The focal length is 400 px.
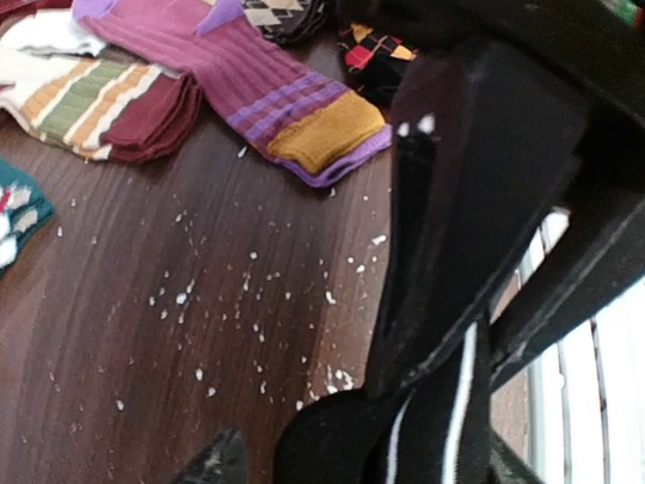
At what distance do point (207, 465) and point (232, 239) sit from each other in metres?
0.15

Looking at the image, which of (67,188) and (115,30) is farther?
(115,30)

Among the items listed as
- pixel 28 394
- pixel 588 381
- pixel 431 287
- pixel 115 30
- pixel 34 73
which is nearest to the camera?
pixel 431 287

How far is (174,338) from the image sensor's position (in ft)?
0.60

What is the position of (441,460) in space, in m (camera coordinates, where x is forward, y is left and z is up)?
(0.066, -0.022, -0.041)

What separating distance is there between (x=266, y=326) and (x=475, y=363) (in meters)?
0.13

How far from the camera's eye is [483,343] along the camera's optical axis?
7.4cm

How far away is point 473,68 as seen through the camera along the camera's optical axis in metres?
0.05

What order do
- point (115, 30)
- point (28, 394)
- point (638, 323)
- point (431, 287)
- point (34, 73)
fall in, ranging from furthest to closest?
point (115, 30) → point (34, 73) → point (638, 323) → point (28, 394) → point (431, 287)

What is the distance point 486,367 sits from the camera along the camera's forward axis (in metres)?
0.07

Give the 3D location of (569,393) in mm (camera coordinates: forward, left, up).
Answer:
(183, -136, -85)

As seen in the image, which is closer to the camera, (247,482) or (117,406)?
(247,482)

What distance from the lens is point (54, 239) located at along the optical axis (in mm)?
200

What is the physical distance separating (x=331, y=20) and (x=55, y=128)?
26.2 cm

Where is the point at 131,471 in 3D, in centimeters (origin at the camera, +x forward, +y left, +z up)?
(14.6, 8.6, -10.1)

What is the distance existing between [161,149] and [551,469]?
28.7 centimetres

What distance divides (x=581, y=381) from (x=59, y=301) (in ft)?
0.96

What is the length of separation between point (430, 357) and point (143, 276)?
0.17 m

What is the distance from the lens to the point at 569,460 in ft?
0.53

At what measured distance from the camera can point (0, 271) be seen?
0.18m

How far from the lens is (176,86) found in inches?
9.78

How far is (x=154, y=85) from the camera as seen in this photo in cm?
26.1

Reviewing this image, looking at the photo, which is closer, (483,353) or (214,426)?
(483,353)
